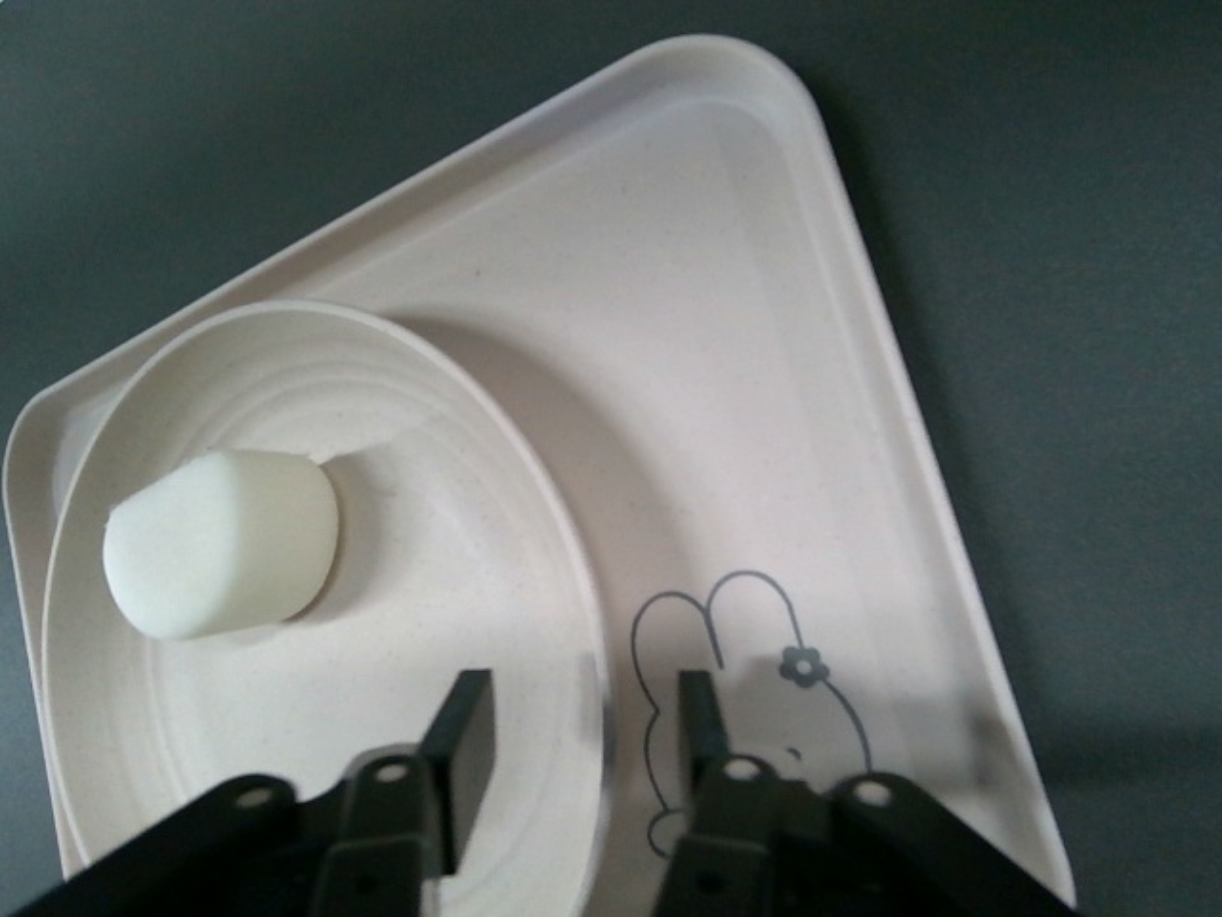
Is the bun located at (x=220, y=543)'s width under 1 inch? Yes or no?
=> no
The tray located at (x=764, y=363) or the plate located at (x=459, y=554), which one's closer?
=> the tray
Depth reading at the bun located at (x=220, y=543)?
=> 7.1 inches
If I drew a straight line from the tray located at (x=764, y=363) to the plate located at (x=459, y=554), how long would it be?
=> 3.7 inches
